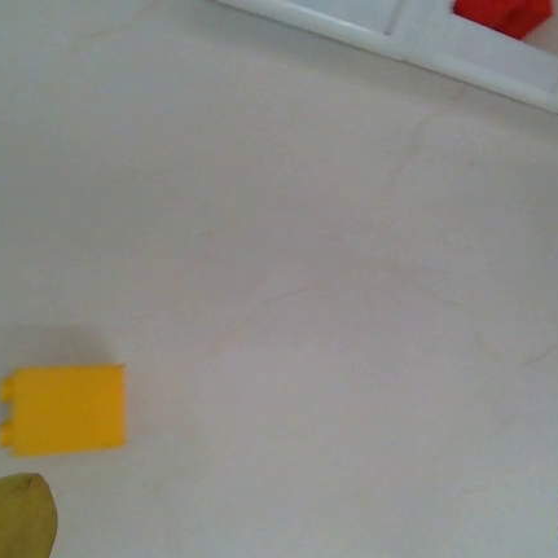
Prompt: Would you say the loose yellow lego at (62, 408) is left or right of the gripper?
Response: left

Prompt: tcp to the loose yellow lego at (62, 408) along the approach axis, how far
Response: 8.0 cm

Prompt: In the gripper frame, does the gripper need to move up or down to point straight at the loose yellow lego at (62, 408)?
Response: down

